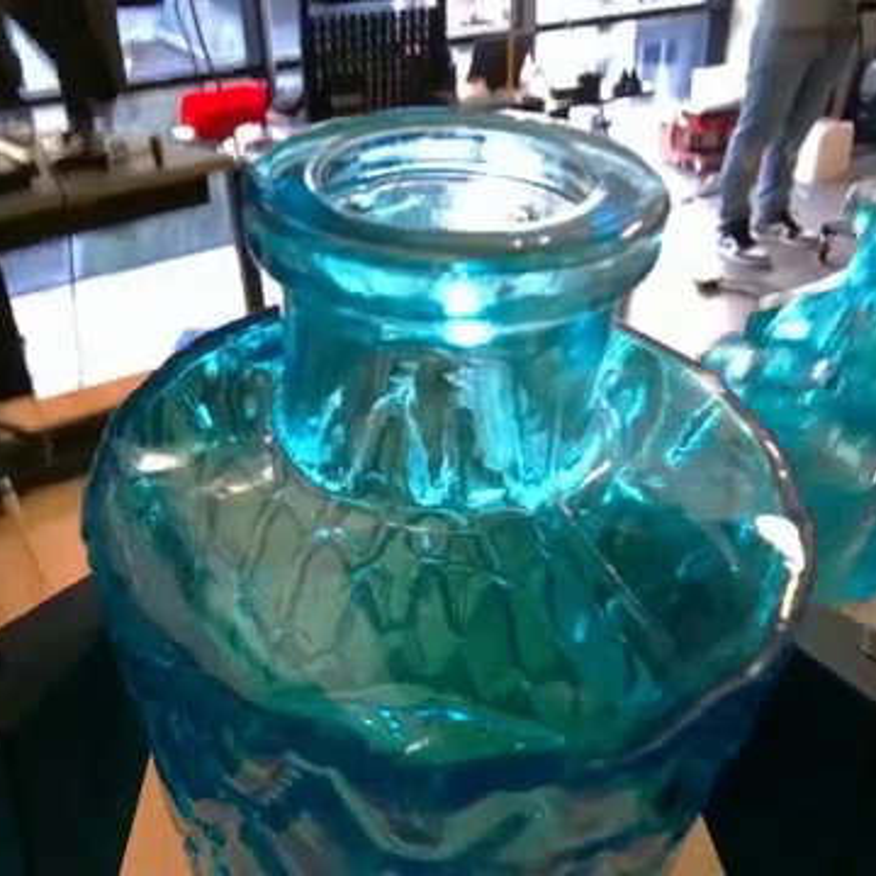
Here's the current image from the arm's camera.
> Quick one: fingertip distance to the blue vase at x=448, y=534? Answer in a sentence.
The gap between the jaw tips and the blue vase at x=448, y=534 is about 0.043 m.
